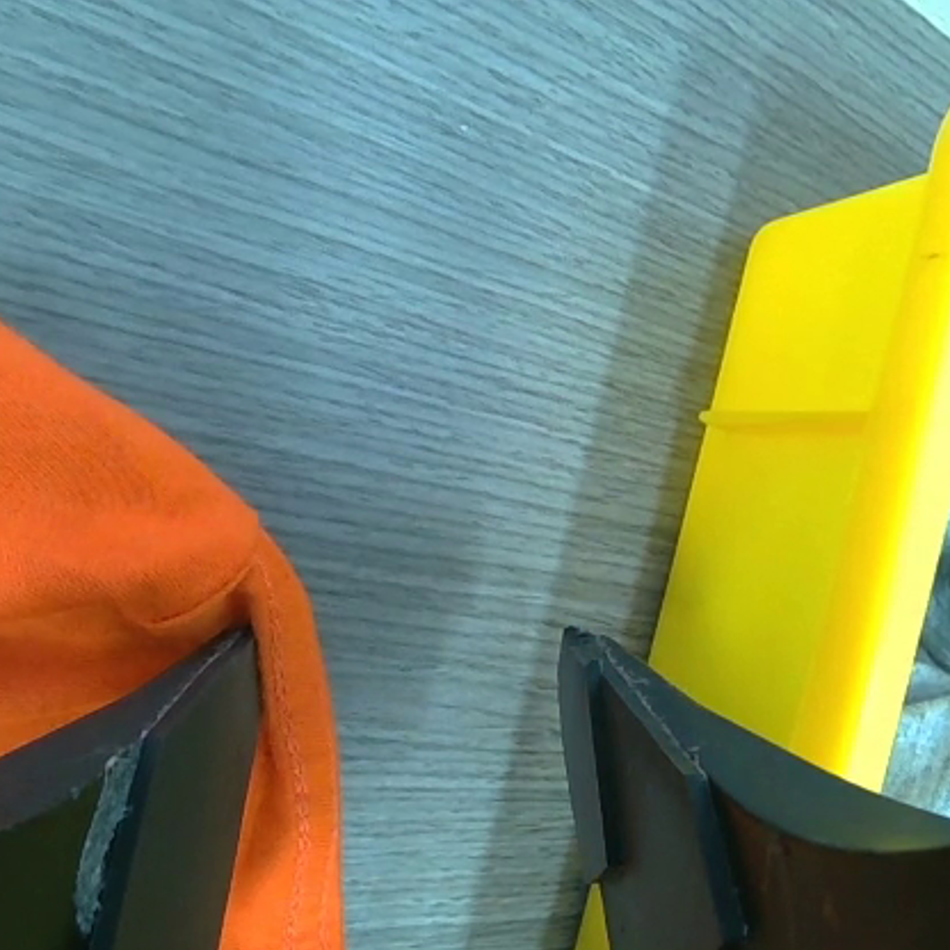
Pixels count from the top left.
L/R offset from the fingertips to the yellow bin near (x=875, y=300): 0.084m right
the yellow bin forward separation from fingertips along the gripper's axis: 0.055m
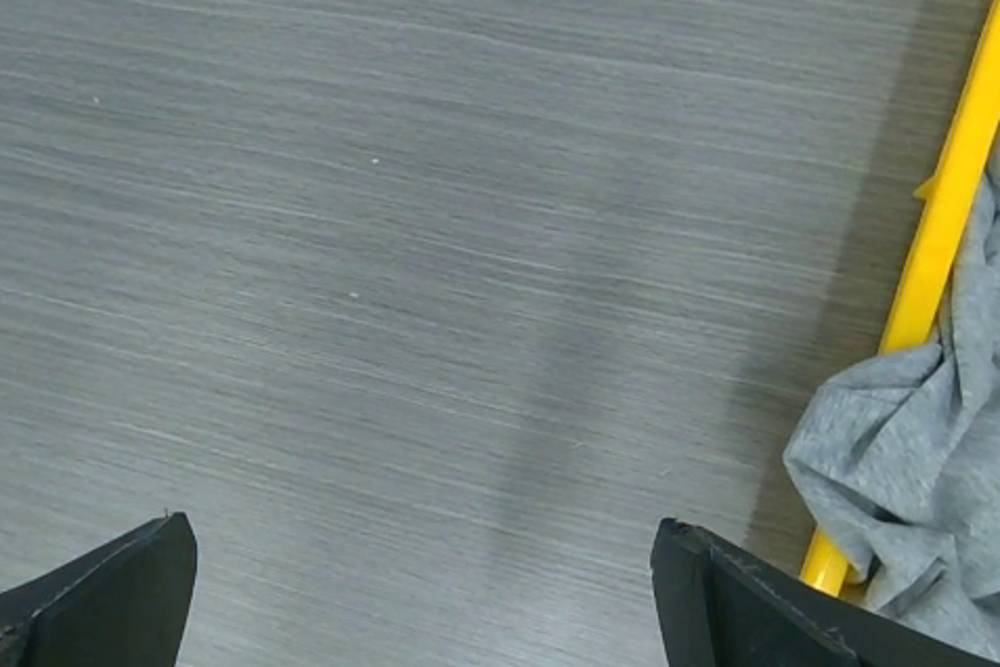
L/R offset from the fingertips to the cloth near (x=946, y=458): 0.178m right
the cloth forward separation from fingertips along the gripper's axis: 0.096m
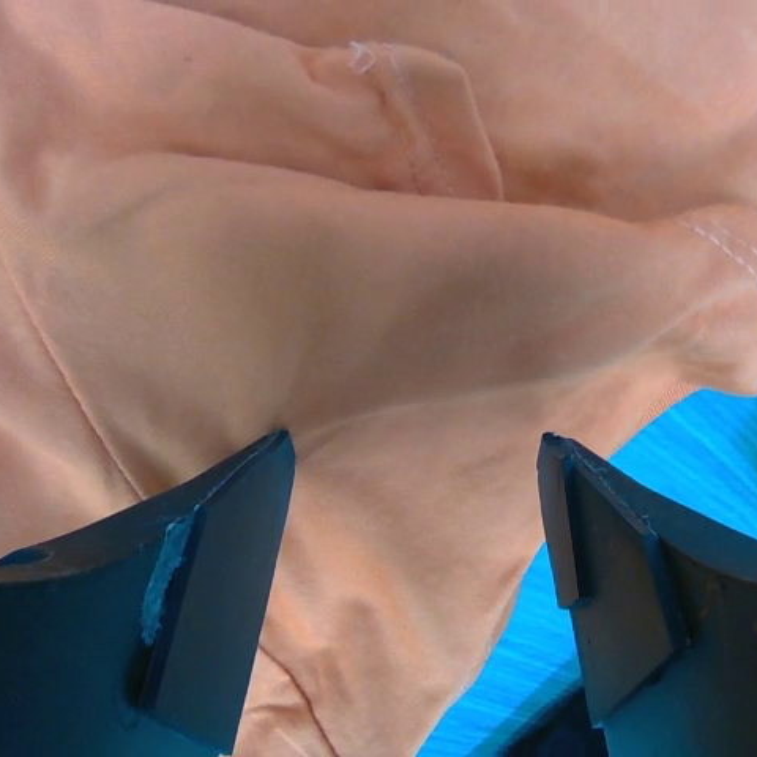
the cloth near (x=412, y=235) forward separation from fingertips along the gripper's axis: 0.024m
